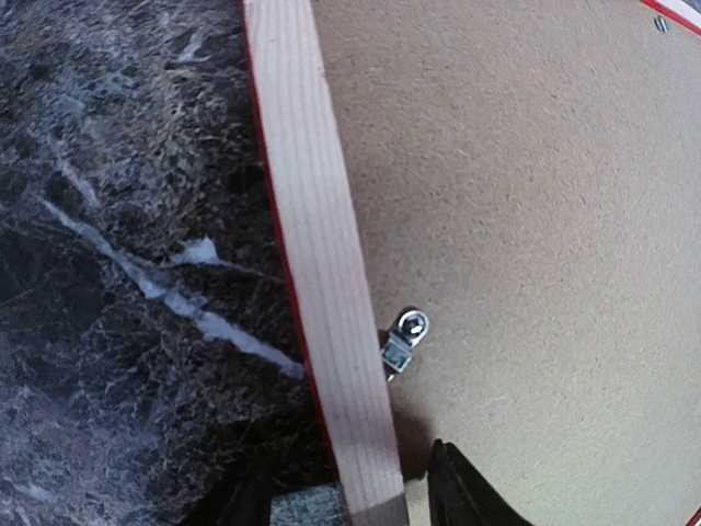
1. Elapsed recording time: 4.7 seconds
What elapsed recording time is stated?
The stated elapsed recording time is 4.7 seconds.
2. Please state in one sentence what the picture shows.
The picture shows a close view of what appears to be the back of a red-edged wooden frame resting on a dark veined surface, with dark gripper fingers on either side of it.
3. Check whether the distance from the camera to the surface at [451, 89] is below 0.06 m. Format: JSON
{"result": false}
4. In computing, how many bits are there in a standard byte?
Eight bits
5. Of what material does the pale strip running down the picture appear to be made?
It appears to be made of wood.
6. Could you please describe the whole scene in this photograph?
A brown board set within a pale wooden frame with red outer edges lies on a dark, marble-patterned surface with white veins. Small metal fittings are visible on the board close to the frame. Two dark gripper fingers appear at the bottom edge of the picture, on either side of the frame.
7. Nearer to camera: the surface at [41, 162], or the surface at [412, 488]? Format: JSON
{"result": "surface at [41, 162]"}
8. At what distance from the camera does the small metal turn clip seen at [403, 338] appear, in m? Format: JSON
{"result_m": 0.097}
